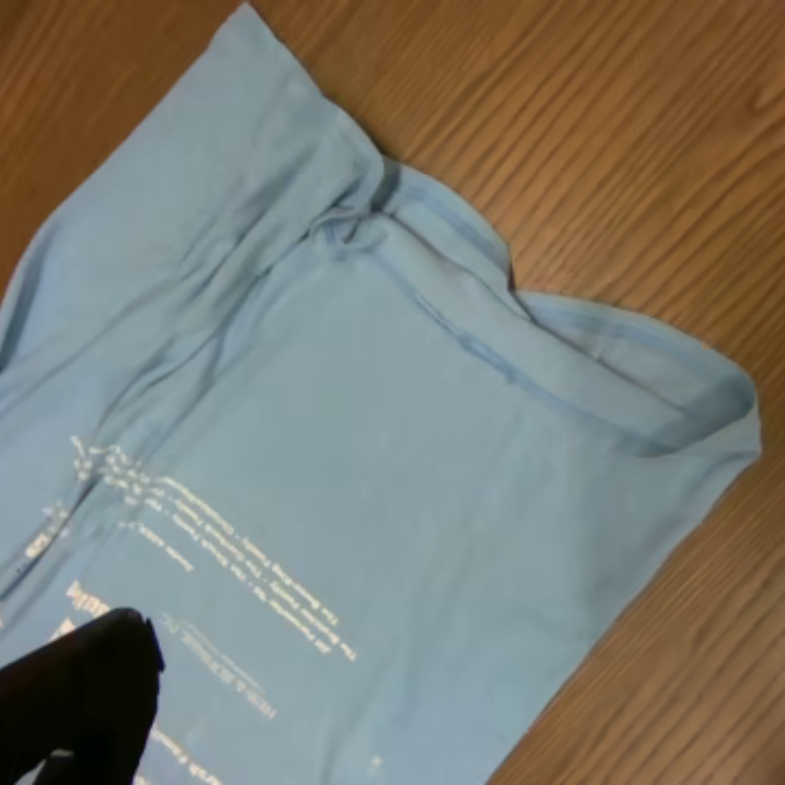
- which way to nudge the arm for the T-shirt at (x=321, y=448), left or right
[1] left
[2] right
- [1]
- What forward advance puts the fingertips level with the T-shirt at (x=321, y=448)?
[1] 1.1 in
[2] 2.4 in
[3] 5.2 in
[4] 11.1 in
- [4]
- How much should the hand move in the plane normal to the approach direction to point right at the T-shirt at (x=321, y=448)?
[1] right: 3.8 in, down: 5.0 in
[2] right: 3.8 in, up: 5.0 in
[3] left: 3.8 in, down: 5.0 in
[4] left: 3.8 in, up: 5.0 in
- [3]
